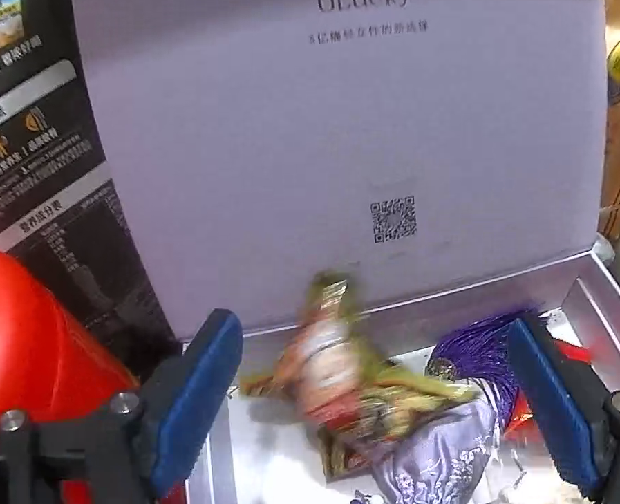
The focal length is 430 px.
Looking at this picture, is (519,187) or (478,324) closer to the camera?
(519,187)

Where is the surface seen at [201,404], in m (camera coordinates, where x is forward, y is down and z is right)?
(0.093, 0.036, -0.026)

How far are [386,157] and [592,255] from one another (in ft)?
0.427

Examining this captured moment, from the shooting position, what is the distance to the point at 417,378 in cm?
18.3

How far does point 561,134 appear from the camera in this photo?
15.9 centimetres

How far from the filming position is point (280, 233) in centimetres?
17.5

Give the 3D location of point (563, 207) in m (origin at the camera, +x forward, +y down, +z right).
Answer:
(0.178, -0.019, 0.122)

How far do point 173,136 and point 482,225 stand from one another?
0.136m

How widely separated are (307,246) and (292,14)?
0.093m

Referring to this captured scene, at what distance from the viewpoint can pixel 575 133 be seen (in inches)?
6.25

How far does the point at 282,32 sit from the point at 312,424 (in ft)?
0.623

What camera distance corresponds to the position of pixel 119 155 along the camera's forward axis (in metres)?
0.155

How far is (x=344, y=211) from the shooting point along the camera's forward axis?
172mm

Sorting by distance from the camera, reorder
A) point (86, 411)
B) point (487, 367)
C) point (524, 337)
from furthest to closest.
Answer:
point (487, 367), point (86, 411), point (524, 337)

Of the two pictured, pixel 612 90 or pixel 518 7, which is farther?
pixel 612 90

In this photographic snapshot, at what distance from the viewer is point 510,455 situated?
7.31 inches

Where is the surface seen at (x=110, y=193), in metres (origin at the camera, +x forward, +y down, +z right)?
(0.174, -0.024, -0.090)

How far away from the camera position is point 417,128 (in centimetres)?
15.6

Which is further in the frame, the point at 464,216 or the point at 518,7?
the point at 464,216

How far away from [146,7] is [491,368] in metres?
0.233

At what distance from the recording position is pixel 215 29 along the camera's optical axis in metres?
0.134

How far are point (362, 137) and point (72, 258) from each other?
0.468 ft

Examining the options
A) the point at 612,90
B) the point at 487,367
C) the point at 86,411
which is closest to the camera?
the point at 86,411
